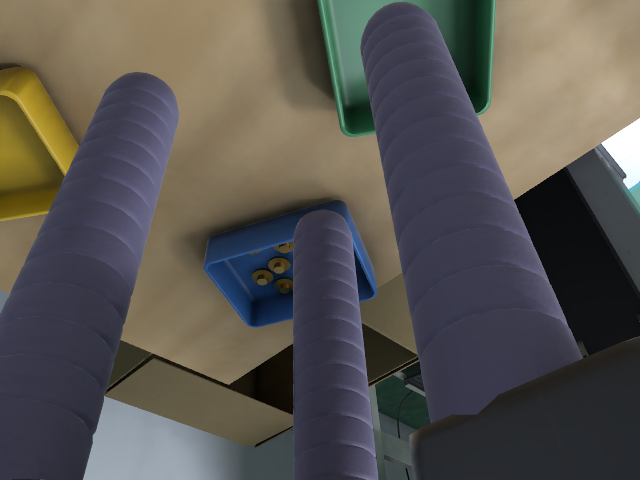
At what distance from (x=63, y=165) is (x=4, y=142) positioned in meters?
0.05

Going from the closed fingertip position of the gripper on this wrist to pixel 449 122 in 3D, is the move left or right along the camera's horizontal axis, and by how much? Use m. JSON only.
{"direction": "right", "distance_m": 0.027}

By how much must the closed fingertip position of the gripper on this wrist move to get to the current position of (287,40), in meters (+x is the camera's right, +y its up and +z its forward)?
(-0.010, 0.081, 0.165)

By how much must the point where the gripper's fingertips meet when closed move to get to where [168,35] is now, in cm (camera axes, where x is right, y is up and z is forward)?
(-7.5, 8.2, 16.0)

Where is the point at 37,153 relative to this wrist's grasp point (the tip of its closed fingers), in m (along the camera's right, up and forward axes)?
(-0.172, 0.025, 0.207)

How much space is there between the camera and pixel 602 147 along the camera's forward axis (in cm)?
102.4

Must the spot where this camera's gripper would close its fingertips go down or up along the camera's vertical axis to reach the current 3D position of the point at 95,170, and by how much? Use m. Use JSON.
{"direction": "down", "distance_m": 0.018}

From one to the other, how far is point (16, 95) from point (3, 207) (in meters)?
0.10

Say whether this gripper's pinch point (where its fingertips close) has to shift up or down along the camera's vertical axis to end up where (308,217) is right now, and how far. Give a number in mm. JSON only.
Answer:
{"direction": "down", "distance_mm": 24}

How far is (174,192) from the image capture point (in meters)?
0.38

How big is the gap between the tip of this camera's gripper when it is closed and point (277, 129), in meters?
0.21

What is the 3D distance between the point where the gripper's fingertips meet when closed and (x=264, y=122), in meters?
0.21

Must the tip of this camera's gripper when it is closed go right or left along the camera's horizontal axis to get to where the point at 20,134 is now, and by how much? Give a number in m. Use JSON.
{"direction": "left", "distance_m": 0.177}

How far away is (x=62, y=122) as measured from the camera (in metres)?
0.33

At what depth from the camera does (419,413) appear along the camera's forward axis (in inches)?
90.92

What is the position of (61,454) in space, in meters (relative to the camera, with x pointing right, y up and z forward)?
(-0.031, -0.025, 0.064)

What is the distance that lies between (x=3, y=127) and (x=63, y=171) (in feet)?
0.16

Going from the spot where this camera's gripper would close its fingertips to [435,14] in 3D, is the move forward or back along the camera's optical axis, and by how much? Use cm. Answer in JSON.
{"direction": "forward", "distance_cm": 15.5}

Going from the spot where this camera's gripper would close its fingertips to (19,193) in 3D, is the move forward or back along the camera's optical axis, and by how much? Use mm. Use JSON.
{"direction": "forward", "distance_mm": 225}

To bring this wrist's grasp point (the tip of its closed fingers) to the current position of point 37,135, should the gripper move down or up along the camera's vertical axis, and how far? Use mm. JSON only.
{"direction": "up", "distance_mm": 35}
